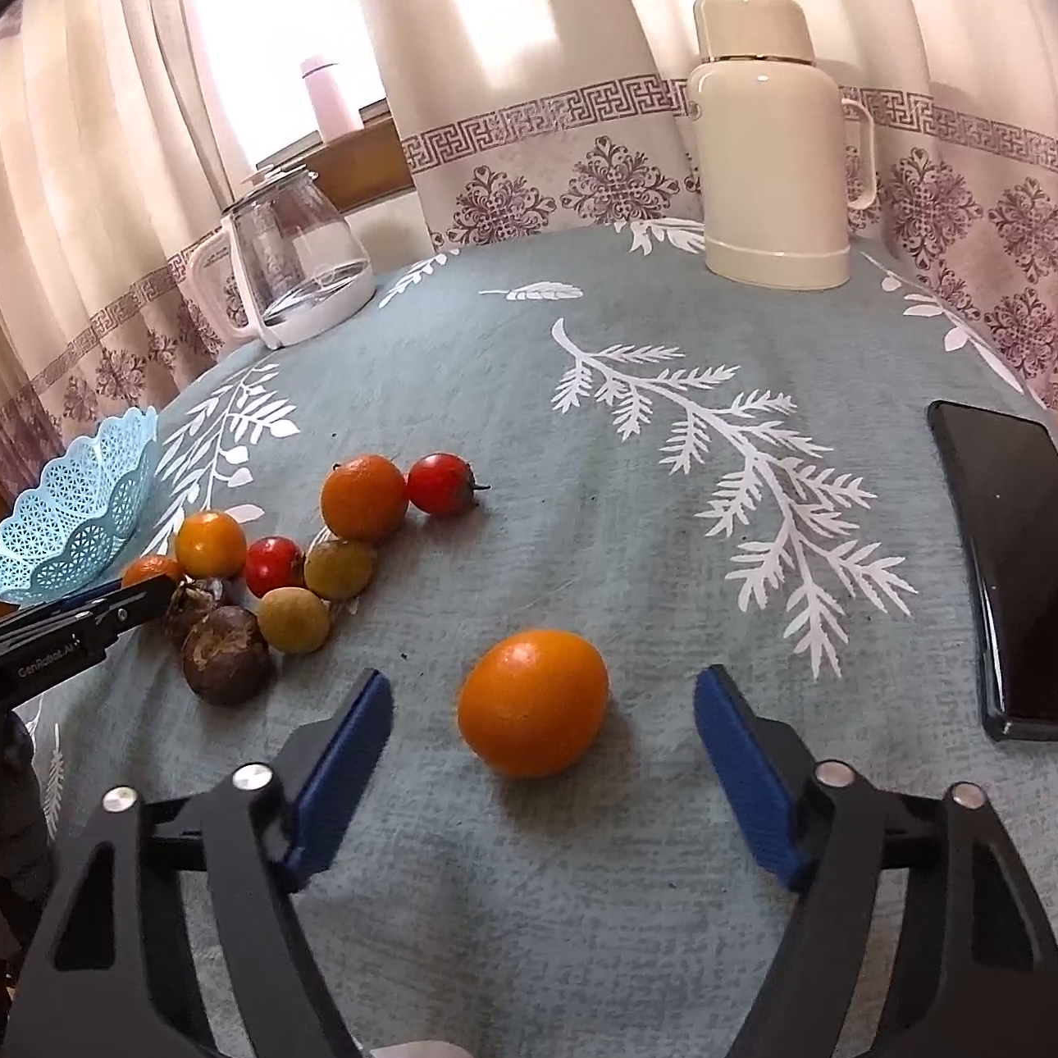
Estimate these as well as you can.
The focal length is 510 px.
Rotate the picture so its left edge becomes the top. Is the cream jug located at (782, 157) now below or above the orange fruit located at (531, 704)? below
Suppose the orange fruit located at (531, 704) was accidentally set down in the white handle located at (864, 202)'s spot. To return it, should it go right or left in this view? left
In a list sorted by increasing x-coordinate, would an object exactly at the image centre come before or after the cream jug? before
If both were identical tools, which would look smaller to this wrist camera, the orange fruit located at (531, 704) or the cream jug? the cream jug
If pixel rows were numbered from the bottom of the photo upward, which of the cream jug or the orange fruit located at (531, 704) would sit on a higher-numbered row? the cream jug
Is the white handle's pixel x-coordinate less than half the image width? no
